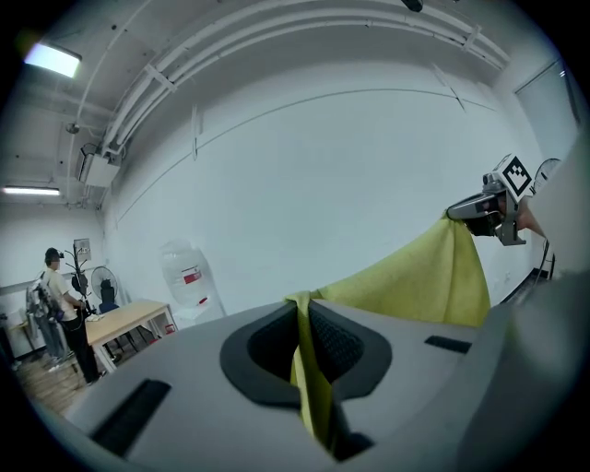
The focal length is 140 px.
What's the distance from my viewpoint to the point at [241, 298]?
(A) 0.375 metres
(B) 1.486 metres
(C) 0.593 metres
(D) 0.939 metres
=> D
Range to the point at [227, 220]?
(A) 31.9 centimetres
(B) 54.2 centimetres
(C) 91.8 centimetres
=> C
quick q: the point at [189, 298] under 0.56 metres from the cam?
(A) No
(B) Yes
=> A
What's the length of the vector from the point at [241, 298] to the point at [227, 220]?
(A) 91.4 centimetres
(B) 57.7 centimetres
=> B
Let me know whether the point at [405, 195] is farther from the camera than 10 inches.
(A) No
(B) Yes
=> B
